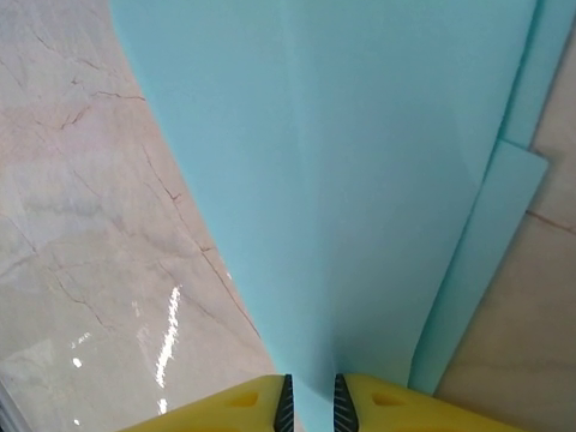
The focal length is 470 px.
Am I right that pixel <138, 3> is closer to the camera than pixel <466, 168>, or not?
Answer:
no
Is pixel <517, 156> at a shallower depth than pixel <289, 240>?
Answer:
yes
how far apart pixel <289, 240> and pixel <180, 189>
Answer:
around 0.035 metres
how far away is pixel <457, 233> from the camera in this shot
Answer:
around 0.068 metres
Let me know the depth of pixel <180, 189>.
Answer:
around 0.113 metres
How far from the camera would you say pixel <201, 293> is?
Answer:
around 0.119 metres
